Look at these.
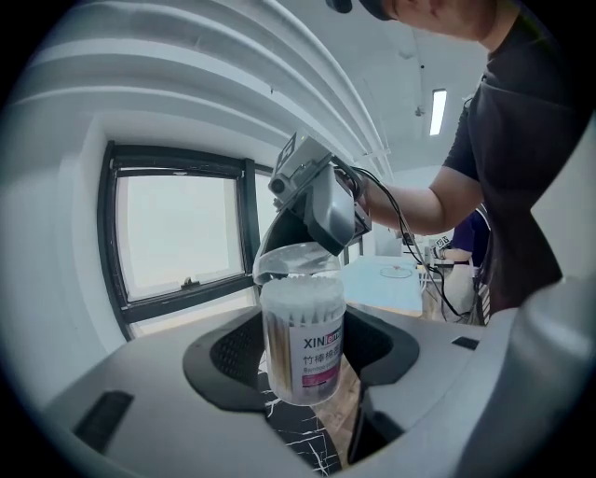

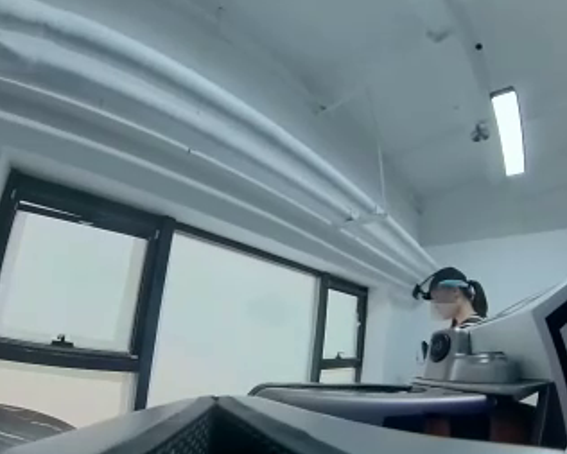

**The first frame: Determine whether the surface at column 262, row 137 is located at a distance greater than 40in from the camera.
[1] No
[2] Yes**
1

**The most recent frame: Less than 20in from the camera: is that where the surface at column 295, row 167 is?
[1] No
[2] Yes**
1

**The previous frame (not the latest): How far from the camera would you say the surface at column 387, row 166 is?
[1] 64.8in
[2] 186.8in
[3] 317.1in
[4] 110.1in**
1

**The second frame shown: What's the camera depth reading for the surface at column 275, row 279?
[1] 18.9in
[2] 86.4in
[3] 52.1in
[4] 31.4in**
2

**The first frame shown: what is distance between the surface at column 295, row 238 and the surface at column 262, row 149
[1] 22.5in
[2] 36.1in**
2

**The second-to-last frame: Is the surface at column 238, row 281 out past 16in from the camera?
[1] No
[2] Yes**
2

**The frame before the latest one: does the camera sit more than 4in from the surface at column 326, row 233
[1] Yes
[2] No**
2

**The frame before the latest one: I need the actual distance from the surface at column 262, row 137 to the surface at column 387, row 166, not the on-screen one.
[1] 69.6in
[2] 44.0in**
1

